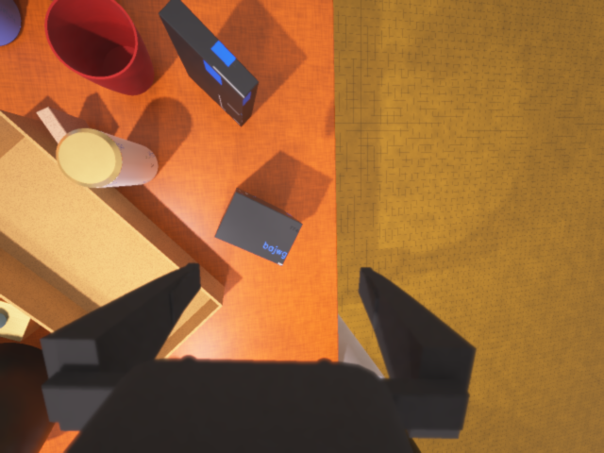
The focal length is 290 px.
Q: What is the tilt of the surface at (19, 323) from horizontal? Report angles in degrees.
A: 0 degrees
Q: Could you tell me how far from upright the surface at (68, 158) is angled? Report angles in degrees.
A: 90 degrees
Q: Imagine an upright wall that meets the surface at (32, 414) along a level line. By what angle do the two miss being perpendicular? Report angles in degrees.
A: 86 degrees
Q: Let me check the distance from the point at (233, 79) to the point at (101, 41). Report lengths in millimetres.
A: 213 mm
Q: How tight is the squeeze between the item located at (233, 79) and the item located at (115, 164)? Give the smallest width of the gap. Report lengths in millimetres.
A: 107 mm
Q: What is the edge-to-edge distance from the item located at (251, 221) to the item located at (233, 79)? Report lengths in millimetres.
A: 85 mm
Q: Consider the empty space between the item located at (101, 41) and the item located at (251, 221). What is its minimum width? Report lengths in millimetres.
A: 157 mm
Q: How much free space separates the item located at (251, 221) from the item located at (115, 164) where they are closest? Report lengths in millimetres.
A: 103 mm
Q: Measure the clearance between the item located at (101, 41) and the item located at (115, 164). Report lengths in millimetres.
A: 52 mm
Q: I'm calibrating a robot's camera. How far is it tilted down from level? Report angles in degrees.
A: 74 degrees
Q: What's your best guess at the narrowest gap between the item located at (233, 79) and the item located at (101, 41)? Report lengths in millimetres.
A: 33 mm
